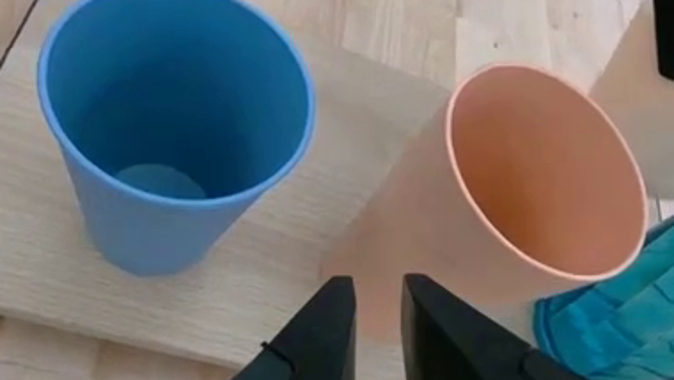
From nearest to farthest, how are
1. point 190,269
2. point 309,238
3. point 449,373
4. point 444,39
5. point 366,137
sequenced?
point 449,373 → point 190,269 → point 309,238 → point 366,137 → point 444,39

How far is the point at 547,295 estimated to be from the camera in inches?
6.97

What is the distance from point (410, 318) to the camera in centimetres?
9.5

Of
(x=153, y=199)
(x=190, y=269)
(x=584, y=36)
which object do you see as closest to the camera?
(x=153, y=199)

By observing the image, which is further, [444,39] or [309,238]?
[444,39]

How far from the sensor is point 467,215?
164 mm

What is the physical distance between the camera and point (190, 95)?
0.226 meters

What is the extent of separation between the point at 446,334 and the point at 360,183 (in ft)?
0.755

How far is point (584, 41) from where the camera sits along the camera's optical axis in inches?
20.56

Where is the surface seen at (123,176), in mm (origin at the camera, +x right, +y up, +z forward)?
(-98, 6, 259)

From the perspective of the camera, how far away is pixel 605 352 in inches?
10.75

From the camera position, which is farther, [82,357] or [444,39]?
[444,39]

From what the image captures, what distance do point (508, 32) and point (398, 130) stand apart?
0.688ft

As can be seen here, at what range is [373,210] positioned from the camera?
0.223m

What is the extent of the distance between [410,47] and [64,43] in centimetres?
30.7

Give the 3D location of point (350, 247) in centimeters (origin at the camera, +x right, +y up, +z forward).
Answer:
(0.5, -2.5, 24.5)

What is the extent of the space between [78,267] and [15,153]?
2.31 inches

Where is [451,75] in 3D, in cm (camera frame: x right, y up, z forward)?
(8.6, 8.6, 43.7)

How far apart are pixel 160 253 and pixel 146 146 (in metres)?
0.068

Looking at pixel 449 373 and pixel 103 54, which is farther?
pixel 103 54

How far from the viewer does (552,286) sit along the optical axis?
16.8 cm

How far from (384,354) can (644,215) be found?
0.439 ft

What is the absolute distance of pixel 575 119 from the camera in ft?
0.676
